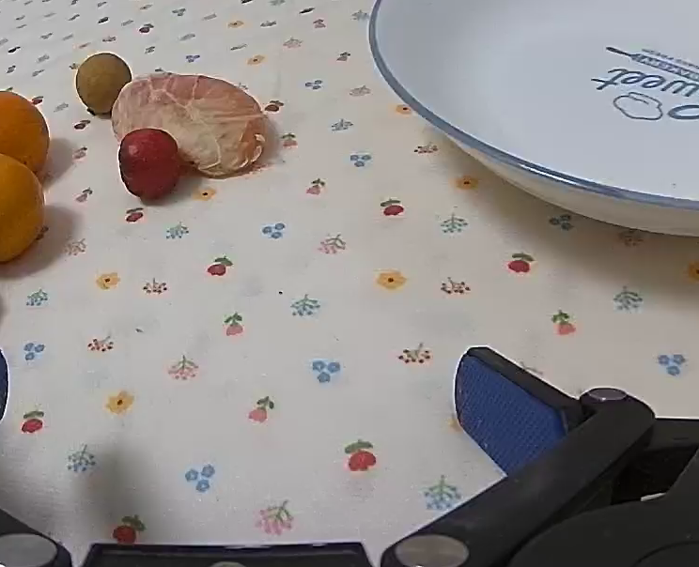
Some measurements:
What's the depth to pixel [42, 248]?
22.8 cm
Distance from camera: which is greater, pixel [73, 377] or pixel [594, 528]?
pixel [73, 377]
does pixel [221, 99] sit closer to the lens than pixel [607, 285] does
no
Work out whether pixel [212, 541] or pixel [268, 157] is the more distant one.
pixel [268, 157]
